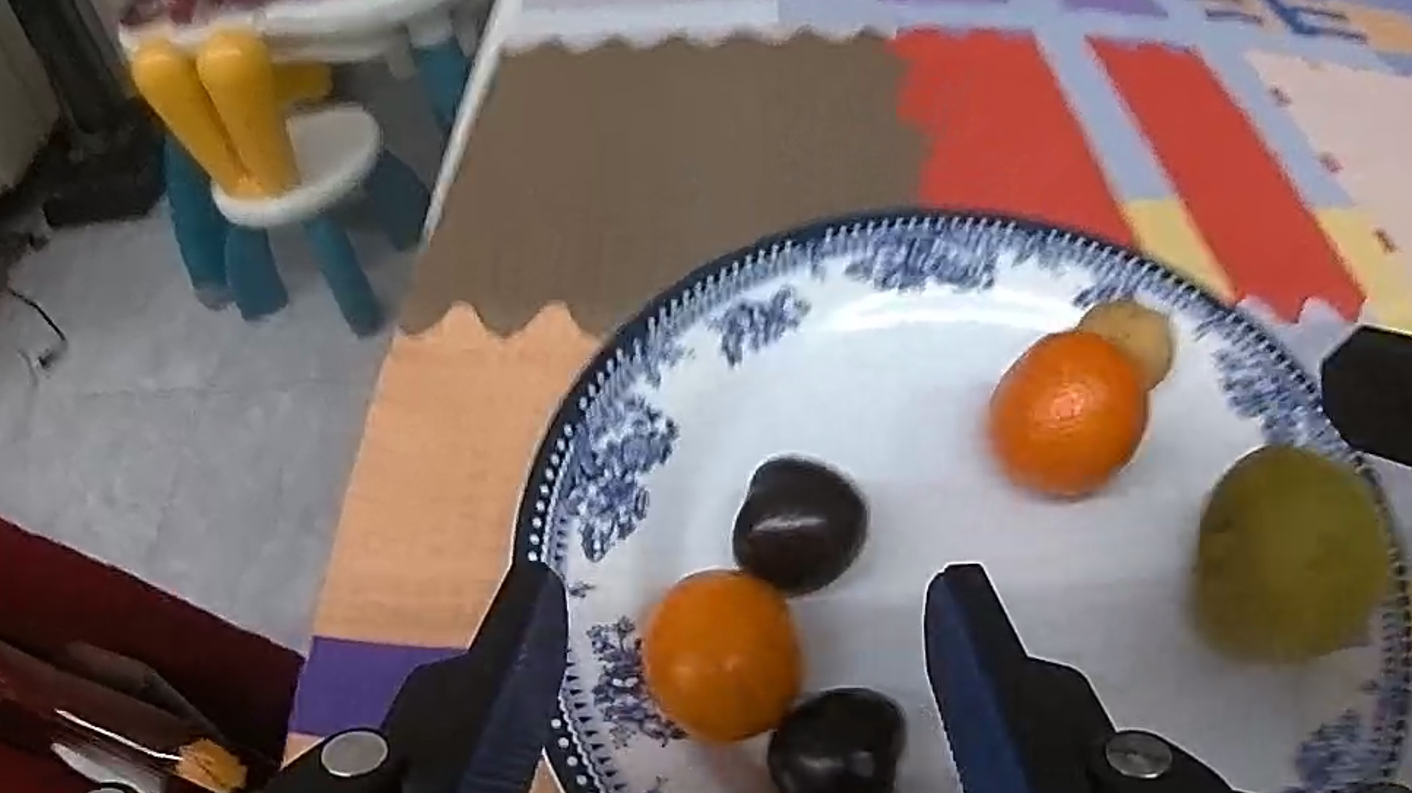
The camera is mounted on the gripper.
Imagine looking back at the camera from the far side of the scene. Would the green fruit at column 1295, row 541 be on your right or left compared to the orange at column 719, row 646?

left

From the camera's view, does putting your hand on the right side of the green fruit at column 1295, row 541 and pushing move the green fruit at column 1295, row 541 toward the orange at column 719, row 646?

yes

